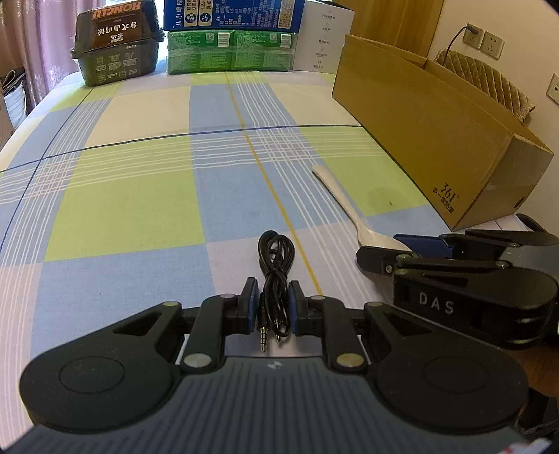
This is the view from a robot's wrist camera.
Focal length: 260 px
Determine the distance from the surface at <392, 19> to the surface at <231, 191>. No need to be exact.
~89 centimeters
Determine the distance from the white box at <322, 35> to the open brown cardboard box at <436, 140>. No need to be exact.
~42 centimeters
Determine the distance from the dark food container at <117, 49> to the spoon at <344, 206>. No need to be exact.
~50 centimeters
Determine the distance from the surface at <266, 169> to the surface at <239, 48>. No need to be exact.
~35 centimeters
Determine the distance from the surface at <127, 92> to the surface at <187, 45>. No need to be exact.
~15 centimeters
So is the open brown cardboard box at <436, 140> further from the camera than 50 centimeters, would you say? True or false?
False
